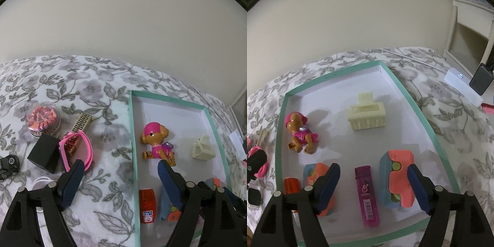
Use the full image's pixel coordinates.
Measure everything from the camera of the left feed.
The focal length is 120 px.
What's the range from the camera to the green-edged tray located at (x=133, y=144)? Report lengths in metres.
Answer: 0.171
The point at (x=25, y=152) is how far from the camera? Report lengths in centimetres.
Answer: 14.7
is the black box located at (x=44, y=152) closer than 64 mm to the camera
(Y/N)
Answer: N
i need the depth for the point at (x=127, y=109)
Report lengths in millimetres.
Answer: 245
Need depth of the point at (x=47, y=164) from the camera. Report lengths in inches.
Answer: 4.9
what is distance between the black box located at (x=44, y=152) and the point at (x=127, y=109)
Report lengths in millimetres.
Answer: 178
